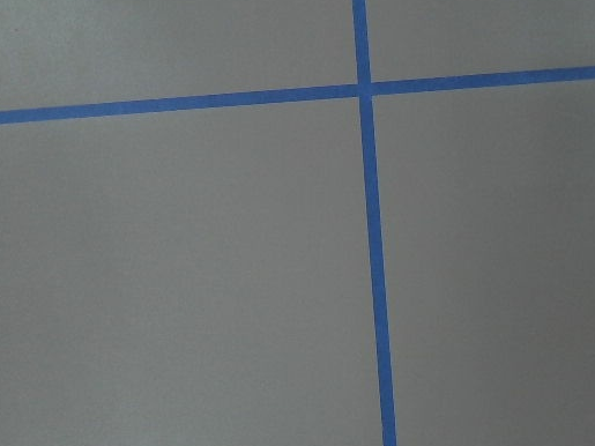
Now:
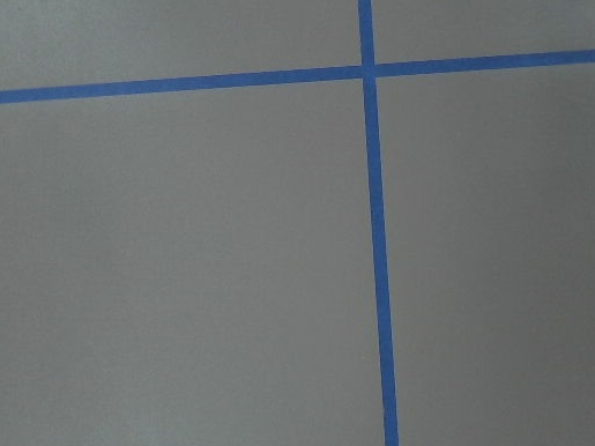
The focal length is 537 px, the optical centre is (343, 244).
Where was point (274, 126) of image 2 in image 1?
[271, 145]
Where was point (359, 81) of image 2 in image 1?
[356, 99]
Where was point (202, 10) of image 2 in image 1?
[199, 30]
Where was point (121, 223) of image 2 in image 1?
[119, 243]
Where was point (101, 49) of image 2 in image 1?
[98, 69]
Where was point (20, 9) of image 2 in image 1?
[17, 30]
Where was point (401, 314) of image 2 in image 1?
[399, 332]
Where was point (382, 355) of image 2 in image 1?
[381, 373]
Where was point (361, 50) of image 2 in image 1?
[356, 69]
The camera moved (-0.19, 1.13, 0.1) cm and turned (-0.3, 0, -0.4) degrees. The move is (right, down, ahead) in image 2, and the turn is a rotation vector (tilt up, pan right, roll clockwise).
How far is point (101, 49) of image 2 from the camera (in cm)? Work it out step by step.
Match in image 1: (98, 69)
Lens distortion: small
With the camera's turn undone = (98, 69) rotated by (0.3, 0, 0.4) degrees = (99, 64)
Shift in y = 64 − 49 = 15 px
Pixels from centre = 64 − 244 = -180 px
Depth = (focal length × move down − pixels from centre × move ahead) / shift = (537 × 1.13 − (-180) × 0.1) / 15 = (606.81 − (-18)) / 15 = 624.81 / 15 = 41.7 cm
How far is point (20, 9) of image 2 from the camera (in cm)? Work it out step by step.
Match in image 1: (17, 30)
Lens distortion: small
With the camera's turn undone = (17, 30) rotated by (0.3, 0, 0.4) degrees = (18, 24)
Shift in y = 24 − 9 = 15 px
Pixels from centre = 24 − 244 = -220 px
Depth = (focal length × move down − pixels from centre × move ahead) / shift = (537 × 1.13 − (-220) × 0.1) / 15 = (606.81 − (-22)) / 15 = 628.81 / 15 = 41.9 cm
